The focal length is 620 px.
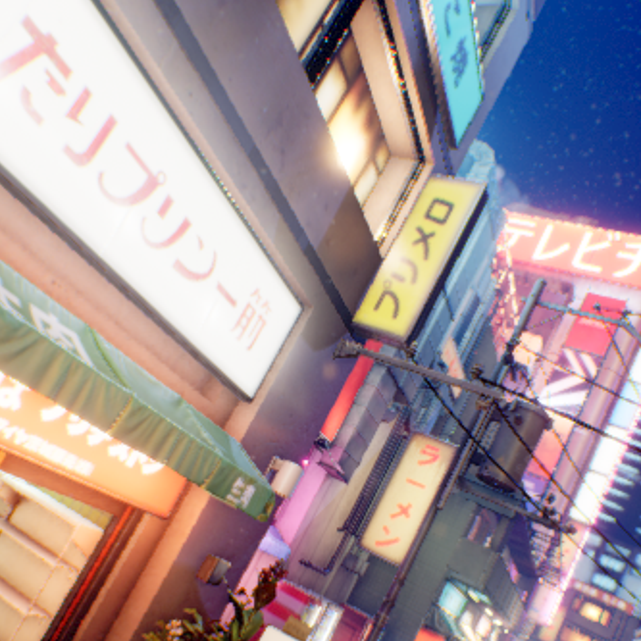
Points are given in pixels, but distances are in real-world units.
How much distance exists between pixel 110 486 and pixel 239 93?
372 centimetres

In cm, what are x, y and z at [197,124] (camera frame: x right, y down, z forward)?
(-99, -153, 537)

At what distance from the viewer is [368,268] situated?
8411mm

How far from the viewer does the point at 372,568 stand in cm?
1812

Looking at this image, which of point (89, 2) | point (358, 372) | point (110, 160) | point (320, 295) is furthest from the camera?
point (358, 372)

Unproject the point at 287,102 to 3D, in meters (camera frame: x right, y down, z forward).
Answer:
(-0.30, -1.97, 6.26)

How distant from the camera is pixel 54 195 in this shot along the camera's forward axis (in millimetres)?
4556

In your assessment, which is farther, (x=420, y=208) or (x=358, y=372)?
(x=358, y=372)

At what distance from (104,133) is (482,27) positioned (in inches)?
294

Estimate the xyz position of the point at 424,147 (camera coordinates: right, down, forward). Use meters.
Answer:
(1.44, -2.28, 9.02)

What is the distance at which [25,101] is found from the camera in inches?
168

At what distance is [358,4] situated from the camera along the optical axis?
23.1ft

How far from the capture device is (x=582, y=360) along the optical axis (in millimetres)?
40613

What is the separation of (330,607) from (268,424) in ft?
24.8

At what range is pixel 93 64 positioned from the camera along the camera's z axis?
15.2 feet

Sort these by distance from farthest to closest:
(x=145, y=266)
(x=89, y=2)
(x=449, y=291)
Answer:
(x=449, y=291)
(x=145, y=266)
(x=89, y=2)

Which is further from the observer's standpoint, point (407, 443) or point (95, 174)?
point (407, 443)

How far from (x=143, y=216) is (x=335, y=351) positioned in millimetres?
3613

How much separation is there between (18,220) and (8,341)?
1.61 metres

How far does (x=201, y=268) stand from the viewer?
19.5ft

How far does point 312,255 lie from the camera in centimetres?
723

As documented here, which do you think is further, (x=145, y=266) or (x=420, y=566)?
(x=420, y=566)

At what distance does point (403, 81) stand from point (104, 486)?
19.5 feet
